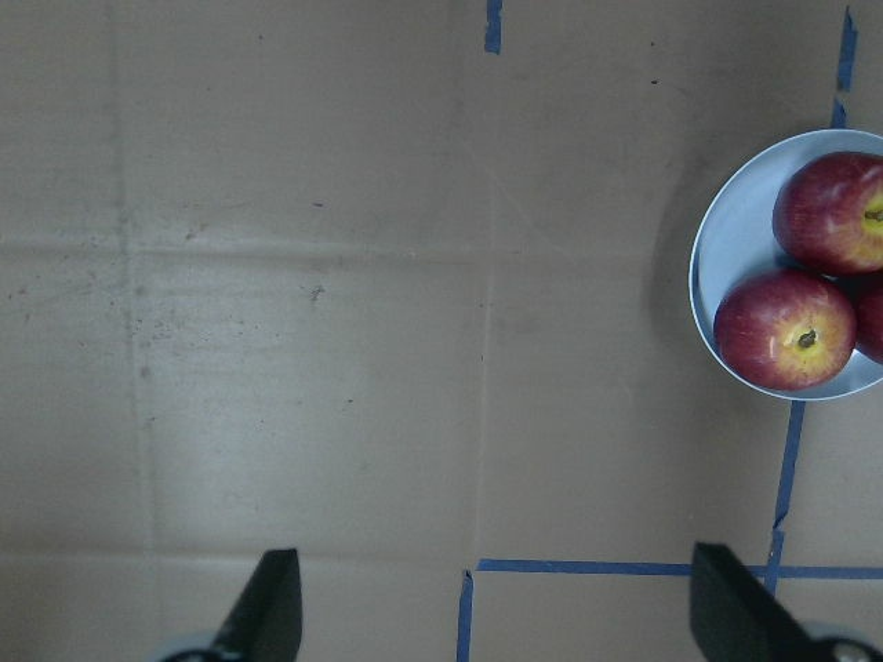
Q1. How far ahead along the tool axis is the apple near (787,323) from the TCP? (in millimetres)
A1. 232 mm

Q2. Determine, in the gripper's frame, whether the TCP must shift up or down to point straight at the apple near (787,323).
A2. Up

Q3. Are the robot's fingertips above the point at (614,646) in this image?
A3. Yes

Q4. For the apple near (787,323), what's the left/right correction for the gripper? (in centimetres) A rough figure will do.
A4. Right: 20 cm

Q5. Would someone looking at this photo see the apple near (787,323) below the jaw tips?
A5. No

